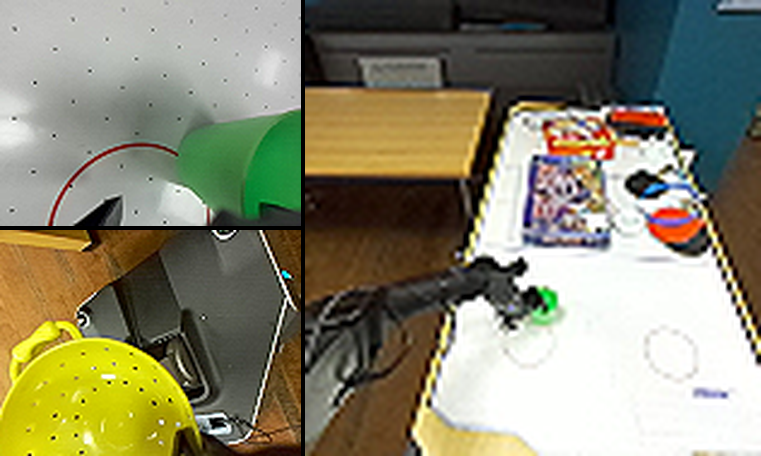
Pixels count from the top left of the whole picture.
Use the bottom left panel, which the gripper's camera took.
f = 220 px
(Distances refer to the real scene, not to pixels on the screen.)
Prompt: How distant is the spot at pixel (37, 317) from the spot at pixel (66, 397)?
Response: 57.3 in

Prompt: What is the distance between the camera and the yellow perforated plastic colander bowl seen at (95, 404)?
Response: 5.7 in

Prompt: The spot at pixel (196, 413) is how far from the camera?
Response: 21.9 in

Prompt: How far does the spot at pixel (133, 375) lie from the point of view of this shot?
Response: 5.5 in

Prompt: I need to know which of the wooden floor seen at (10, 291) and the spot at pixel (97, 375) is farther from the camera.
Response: the wooden floor seen at (10, 291)

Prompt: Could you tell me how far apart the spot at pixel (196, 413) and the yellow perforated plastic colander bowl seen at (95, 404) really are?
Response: 18.2 in

